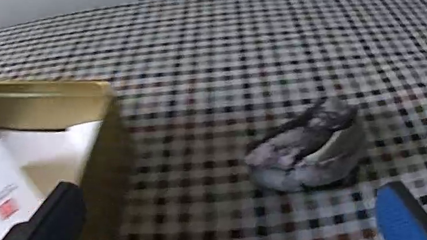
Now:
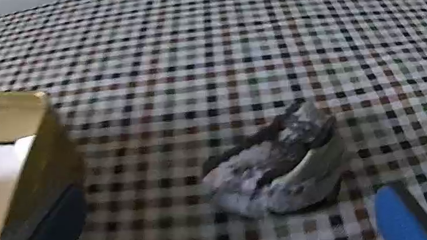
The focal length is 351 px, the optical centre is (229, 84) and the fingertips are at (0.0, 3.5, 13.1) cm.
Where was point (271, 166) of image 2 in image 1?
[304, 145]
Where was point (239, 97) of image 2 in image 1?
[271, 95]
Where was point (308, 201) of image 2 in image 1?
[334, 177]
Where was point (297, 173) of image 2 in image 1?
[326, 150]
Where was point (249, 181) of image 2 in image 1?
[286, 157]
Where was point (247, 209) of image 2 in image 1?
[282, 184]
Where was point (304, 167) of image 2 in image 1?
[332, 145]
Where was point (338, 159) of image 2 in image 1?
[359, 144]
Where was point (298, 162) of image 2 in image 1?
[327, 141]
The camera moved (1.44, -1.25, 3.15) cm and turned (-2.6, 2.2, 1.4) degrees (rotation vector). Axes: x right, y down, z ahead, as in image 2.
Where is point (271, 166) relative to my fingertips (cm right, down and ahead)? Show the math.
Same point in image 1: (304, 145)
Lens distortion: small
Without the rotation = (304, 145) rotated by (2.6, -2.2, -1.4) degrees = (291, 127)
Disparity in y = 127 − 166 = -39 px
Pixels from centre = 127 − 84 = 43 px
Depth = (focal length × move down − pixels from centre × move ahead) ÷ disparity = (351 × (-1.25) − 43 × 3.15) ÷ (-39) = (-438.75 − 135.45) ÷ (-39) = -574.2 ÷ (-39) = 14.7 cm
Right of the camera = (x − centre x) × depth ÷ focal length = (271 − 229) × 14.7 ÷ 351 = 1.8 cm
Down from the camera = (y − centre y) × depth ÷ focal length = (166 − 84) × 14.7 ÷ 351 = 3.4 cm
Offset = (right, down, depth) − fingertips = (1.8, 3.4, 14.7) − (0.0, 3.5, 13.1) = (1.8, -0.1, 1.6) cm
Is that point where the fingertips would close? no
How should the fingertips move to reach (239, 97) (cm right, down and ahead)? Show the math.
Same point in image 1: (271, 95)
Lens distortion: small
Without the rotation = (271, 95) rotated by (2.6, -2.2, -1.4) degrees = (257, 78)
Disparity in y = 78 − 97 = -19 px
Pixels from centre = 78 − 84 = -6 px
Depth = (focal length × move down − pixels from centre × move ahead) ÷ disparity = (351 × (-1.25) − (-6) × 3.15) ÷ (-19) = (-438.75 − (-18.9)) ÷ (-19) = -419.85 ÷ (-19) = 22.1 cm
Right of the camera = (x − centre x) × depth ÷ focal length = (239 − 229) × 22.1 ÷ 351 = 0.6 cm
Down from the camera = (y − centre y) × depth ÷ focal length = (97 − 84) × 22.1 ÷ 351 = 0.8 cm
Offset = (right, down, depth) − fingertips = (0.6, 0.8, 22.1) − (0.0, 3.5, 13.1) = (0.6, -2.7, 9.0) cm
Is that point where the fingertips would close? no
